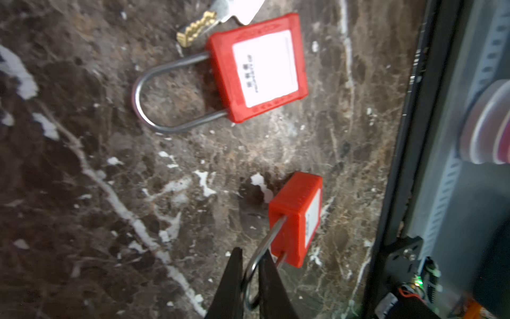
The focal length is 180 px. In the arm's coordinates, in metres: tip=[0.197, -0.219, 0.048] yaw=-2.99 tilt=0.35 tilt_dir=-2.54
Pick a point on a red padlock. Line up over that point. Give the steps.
Red padlock: pixel (296, 218)
Where the gripper would land: (230, 212)
Error right in the picture ≈ 0.030 m
Error up in the picture ≈ 0.013 m (measured in the arm's xy plane; from this camera angle, the point appears below the landing spot)
Picture right, in the arm's axes = (cos(yaw), sin(yaw)) = (cos(-2.99), sin(-2.99)) = (-0.989, -0.151)
Picture up, in the arm's axes = (-sin(yaw), cos(yaw)) = (0.151, -0.989)
Move = error right * picture right + error up * picture up = 0.030 * (-0.989, -0.151) + 0.013 * (0.151, -0.989) = (-0.028, -0.017) m
Goal = tip + move = (0.197, -0.219) + (-0.028, -0.017) = (0.169, -0.236) m
Length of the move = sqrt((-0.028)^2 + (-0.017)^2) = 0.033 m
Lined up already (within 0.02 m)? 0.033 >= 0.02, so no
